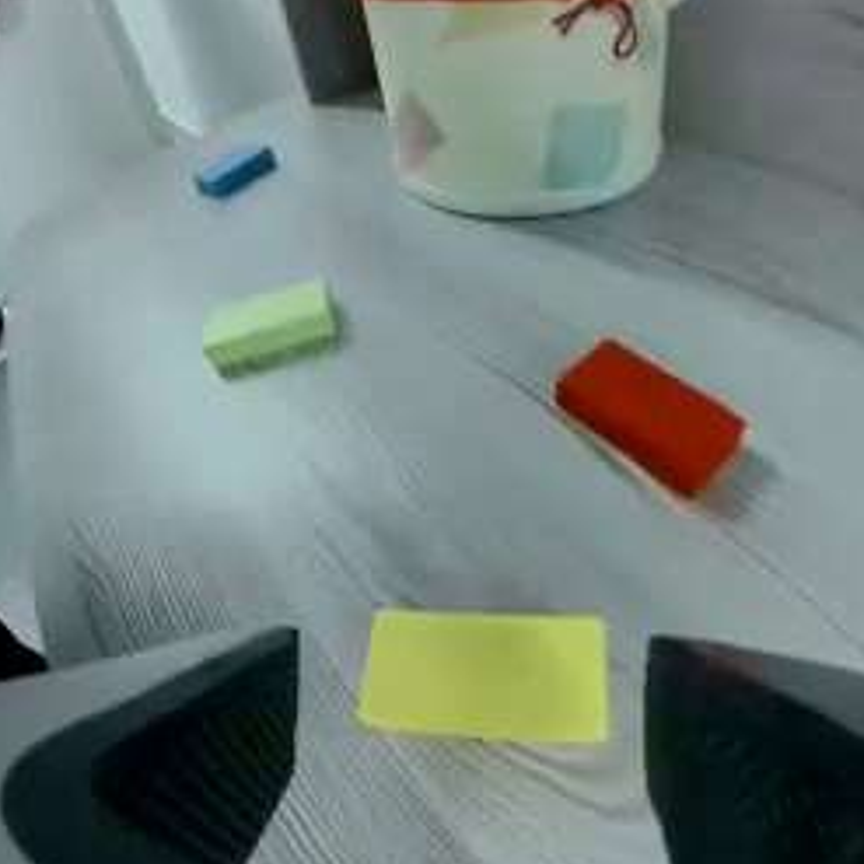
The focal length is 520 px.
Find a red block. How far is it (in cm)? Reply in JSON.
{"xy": [652, 411], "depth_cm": 17.2}
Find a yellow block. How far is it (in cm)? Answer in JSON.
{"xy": [484, 676], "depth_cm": 11.8}
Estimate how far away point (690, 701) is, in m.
0.07
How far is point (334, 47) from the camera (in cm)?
46.8
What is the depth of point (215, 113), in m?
1.27
